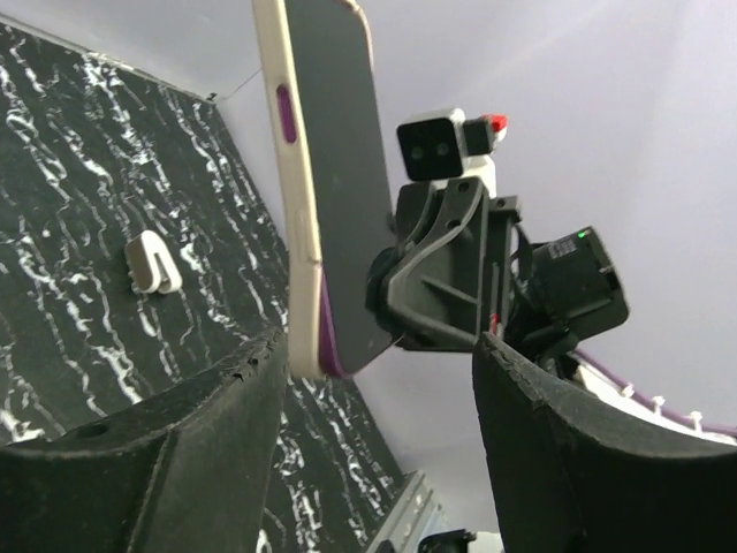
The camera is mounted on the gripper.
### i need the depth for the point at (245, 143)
approx. 87.4 cm

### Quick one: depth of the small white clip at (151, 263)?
approx. 51.1 cm

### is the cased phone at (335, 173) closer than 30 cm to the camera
yes

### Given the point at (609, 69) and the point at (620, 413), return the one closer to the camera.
the point at (620, 413)

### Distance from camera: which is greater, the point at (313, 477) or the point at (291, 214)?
the point at (313, 477)

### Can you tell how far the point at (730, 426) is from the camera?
approx. 65.3 cm

